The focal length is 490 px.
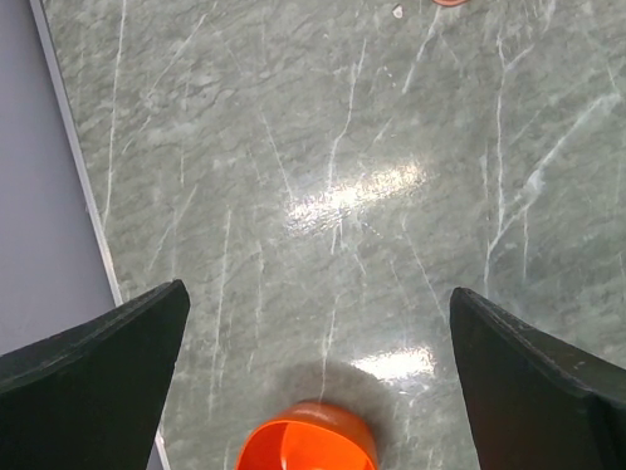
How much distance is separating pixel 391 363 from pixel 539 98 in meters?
0.25

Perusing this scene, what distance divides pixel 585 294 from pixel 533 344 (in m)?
0.34

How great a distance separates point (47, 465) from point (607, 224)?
0.41 meters

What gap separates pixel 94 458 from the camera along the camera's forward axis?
9.6 cm

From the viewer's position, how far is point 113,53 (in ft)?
1.56

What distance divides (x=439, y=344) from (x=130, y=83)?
37.2 cm

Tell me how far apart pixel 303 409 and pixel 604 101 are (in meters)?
0.35

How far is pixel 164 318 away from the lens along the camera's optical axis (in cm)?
13.3

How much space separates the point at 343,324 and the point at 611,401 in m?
0.37

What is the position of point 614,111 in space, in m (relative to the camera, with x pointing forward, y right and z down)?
(0.374, 0.237, -0.097)

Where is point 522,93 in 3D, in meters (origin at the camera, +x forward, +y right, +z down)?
(0.390, 0.170, -0.114)

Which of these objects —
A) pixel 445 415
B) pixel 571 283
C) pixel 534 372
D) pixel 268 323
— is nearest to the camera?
pixel 534 372

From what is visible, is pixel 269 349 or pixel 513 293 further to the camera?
pixel 269 349

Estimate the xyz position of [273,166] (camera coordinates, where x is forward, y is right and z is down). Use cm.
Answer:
(44.1, -3.5, -6.1)

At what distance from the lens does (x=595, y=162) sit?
378 mm

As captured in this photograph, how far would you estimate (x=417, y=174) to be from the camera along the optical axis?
1.350 ft

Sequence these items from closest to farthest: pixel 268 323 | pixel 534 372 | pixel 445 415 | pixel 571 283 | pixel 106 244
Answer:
pixel 534 372
pixel 571 283
pixel 445 415
pixel 268 323
pixel 106 244

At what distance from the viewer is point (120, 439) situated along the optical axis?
0.11 meters

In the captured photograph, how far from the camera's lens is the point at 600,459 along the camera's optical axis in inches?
2.48

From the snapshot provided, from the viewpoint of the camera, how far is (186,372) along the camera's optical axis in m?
0.47

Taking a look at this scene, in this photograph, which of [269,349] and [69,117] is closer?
[269,349]

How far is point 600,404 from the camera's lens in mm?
64
